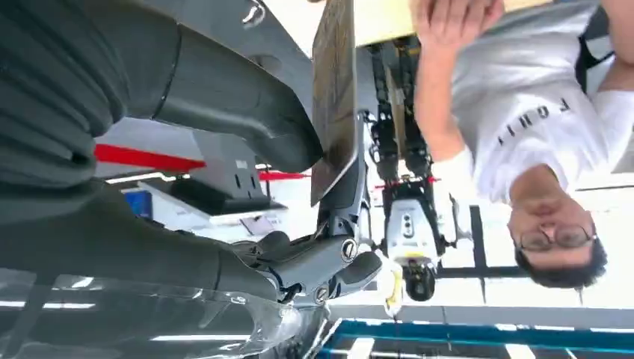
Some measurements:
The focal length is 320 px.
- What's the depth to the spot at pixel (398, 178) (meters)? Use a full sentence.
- The spot at pixel (398, 178) appears at a camera distance of 2.085 meters.
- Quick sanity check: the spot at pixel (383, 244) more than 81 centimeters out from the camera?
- Yep
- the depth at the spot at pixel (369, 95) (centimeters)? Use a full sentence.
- The range from the camera to the spot at pixel (369, 95) is 323.7 centimeters.
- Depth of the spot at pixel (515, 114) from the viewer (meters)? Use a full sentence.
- Seen from the camera, the spot at pixel (515, 114) lies at a depth of 0.795 meters.
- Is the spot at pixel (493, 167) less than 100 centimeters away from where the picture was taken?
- Yep
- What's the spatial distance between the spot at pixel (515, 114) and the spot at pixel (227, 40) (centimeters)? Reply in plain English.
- Straight-line distance, the spot at pixel (515, 114) to the spot at pixel (227, 40): 101.1 centimeters.
